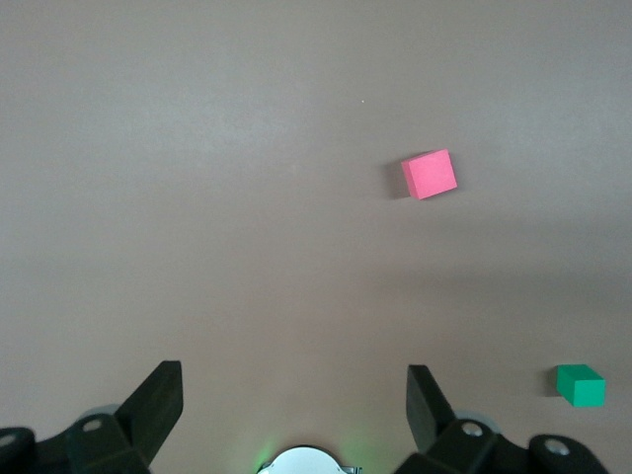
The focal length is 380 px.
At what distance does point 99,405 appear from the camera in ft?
2.409

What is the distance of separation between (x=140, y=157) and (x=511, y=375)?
2.470 ft

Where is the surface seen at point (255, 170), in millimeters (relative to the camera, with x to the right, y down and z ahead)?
(-106, -117, 634)

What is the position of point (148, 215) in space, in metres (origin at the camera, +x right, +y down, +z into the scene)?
(-0.293, -0.044, 0.656)

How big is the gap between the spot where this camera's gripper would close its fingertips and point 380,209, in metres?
0.501

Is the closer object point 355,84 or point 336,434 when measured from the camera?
point 355,84

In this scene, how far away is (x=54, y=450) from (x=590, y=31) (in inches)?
30.19

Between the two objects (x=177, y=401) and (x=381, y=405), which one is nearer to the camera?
(x=177, y=401)

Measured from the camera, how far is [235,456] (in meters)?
0.744

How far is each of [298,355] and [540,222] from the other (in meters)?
0.474

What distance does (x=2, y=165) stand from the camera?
0.650 meters

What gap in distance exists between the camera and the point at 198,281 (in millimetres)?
676

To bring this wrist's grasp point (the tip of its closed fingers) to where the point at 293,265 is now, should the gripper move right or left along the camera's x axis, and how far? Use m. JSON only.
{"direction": "left", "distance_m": 0.033}

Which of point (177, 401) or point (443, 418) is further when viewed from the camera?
point (177, 401)

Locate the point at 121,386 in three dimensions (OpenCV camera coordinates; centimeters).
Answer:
(-37.6, 27.7, 72.4)

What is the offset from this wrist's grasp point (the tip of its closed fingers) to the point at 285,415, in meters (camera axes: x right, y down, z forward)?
(-0.053, 0.267, 0.557)

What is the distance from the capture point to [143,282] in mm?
681

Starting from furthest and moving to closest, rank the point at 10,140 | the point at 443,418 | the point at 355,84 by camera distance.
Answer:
the point at 10,140
the point at 355,84
the point at 443,418

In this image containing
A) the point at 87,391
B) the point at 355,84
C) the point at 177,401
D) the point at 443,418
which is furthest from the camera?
the point at 87,391

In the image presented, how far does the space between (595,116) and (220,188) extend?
0.611 metres

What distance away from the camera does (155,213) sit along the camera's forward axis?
655mm

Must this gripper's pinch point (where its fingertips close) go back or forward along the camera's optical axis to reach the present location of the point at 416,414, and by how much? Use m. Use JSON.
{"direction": "back", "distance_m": 0.026}

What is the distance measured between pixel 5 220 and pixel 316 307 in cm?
56.9

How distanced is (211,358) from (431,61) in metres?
0.630

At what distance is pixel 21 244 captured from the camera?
2.218 ft

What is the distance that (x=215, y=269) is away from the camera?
0.670 metres

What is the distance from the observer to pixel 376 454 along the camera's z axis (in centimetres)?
73.0
